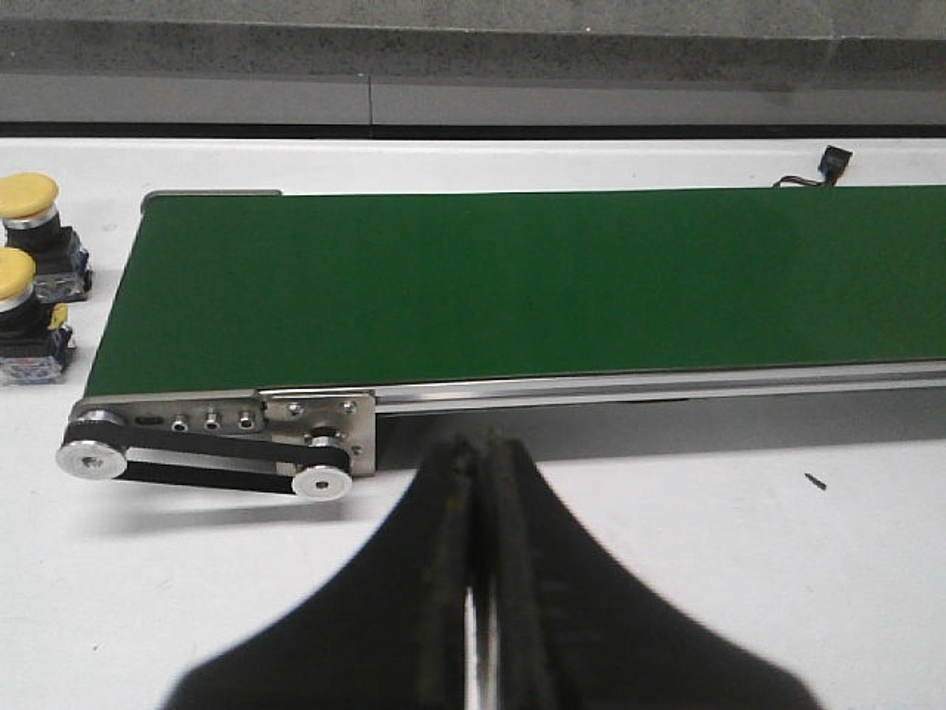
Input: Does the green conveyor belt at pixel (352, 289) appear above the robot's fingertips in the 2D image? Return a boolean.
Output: true
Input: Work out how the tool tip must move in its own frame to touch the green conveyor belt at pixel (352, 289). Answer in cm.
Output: left: 6.1 centimetres, then down: 4.6 centimetres, then forward: 27.4 centimetres
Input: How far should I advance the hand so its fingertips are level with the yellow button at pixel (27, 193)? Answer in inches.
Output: roughly 12.7 inches
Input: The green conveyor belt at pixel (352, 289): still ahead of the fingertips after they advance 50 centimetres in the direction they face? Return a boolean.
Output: false
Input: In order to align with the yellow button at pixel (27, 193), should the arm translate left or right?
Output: left
